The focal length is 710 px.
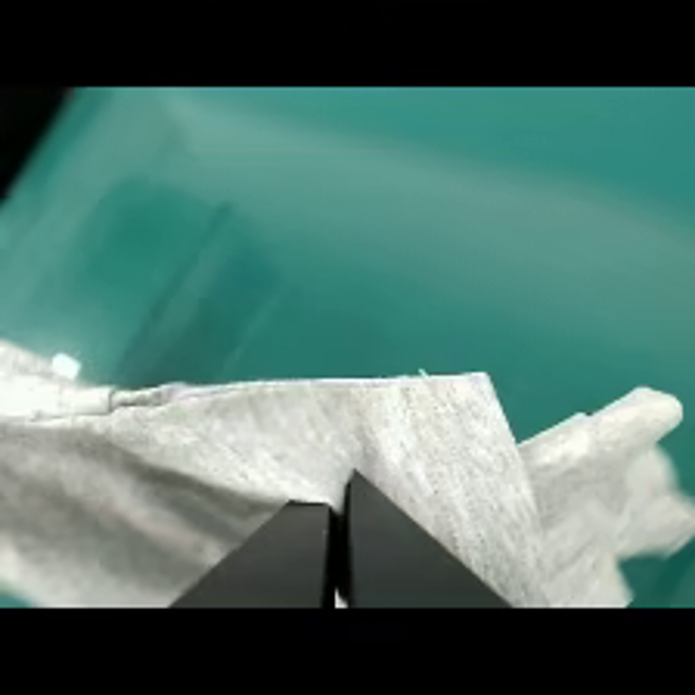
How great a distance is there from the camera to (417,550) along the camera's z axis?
12.3cm

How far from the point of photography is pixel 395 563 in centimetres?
11.8

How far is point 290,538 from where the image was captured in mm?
128

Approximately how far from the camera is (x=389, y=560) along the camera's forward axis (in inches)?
4.73

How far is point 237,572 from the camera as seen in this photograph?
0.115m

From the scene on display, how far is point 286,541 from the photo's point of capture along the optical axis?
5.01 inches

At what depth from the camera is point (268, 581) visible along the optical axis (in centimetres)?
11.1
